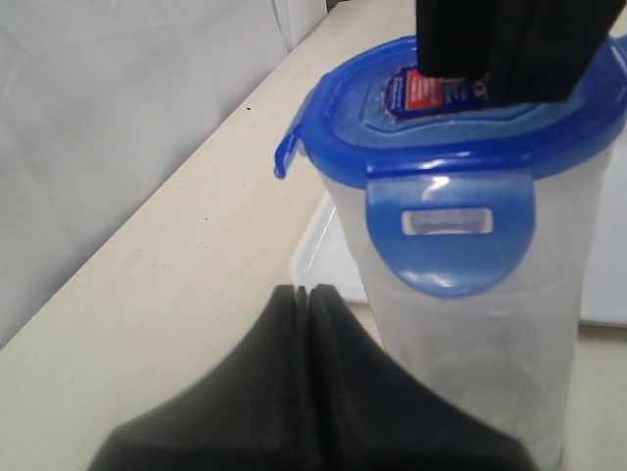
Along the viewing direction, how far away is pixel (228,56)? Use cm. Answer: ~63.1 cm
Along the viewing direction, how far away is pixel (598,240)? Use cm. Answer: ~29.9 cm
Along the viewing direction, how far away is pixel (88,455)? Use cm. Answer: ~27.8 cm
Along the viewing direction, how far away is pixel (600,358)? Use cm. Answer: ~24.2 cm
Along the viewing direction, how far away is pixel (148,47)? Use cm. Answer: ~51.5 cm
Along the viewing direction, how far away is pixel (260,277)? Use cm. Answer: ~35.9 cm
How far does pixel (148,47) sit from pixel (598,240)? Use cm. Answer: ~45.3 cm
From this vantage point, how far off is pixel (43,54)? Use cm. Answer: ~41.3 cm
